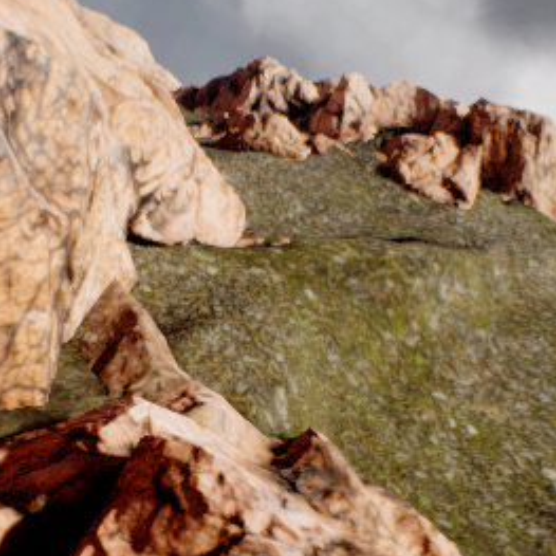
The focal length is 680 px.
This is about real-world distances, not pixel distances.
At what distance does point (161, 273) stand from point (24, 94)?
61.5 ft

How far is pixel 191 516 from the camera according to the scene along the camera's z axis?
63.8ft

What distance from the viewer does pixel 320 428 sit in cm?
3773

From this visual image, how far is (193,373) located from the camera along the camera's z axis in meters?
35.6

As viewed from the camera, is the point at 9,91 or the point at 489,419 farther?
the point at 489,419

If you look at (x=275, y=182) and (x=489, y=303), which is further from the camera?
(x=275, y=182)

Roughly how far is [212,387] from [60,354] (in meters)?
8.09

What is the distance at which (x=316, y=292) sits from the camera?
4958cm

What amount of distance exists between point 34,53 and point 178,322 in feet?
54.9

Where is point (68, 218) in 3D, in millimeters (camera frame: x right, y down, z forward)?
(-8748, -2277, 28578)

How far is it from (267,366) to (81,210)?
14.4 m

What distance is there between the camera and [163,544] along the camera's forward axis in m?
19.0

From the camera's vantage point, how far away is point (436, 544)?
29665 millimetres

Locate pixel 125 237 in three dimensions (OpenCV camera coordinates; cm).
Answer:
(-991, -230, 4439)

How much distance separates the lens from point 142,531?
63.8 feet

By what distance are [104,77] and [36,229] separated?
19932mm

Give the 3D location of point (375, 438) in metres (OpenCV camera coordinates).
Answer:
(5.83, 9.83, 40.43)

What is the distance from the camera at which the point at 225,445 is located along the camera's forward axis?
29.9m

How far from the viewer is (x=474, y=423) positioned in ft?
156

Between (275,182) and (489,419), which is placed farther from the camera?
(275,182)

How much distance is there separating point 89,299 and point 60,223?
9.69 metres

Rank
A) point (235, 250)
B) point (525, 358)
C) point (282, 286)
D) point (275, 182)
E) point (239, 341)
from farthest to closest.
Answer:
point (275, 182) > point (525, 358) > point (235, 250) > point (282, 286) > point (239, 341)

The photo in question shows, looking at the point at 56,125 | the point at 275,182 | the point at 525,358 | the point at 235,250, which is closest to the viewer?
the point at 56,125
